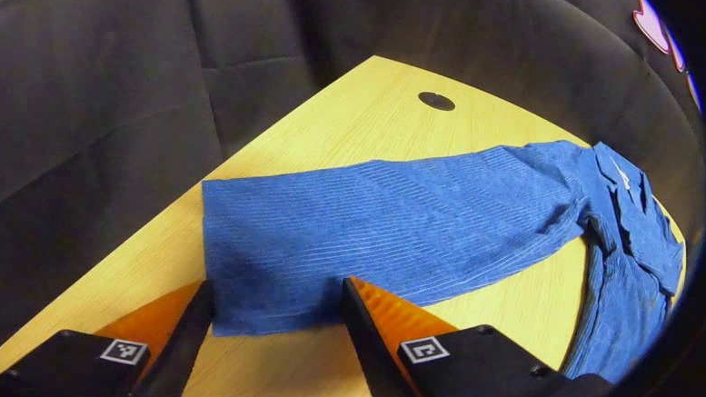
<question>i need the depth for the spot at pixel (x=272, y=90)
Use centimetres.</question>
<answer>I'd say 54.9 centimetres.</answer>
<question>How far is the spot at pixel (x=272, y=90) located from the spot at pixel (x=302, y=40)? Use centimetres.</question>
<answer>Somewhere around 13.8 centimetres.</answer>
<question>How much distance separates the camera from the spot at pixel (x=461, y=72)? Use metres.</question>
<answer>0.434 metres from the camera.</answer>
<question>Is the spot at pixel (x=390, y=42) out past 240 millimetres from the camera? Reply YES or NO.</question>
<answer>YES</answer>
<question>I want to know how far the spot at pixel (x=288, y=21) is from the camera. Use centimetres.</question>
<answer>44.3 centimetres or so.</answer>
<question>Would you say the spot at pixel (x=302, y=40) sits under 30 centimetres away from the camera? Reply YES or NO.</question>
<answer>NO</answer>
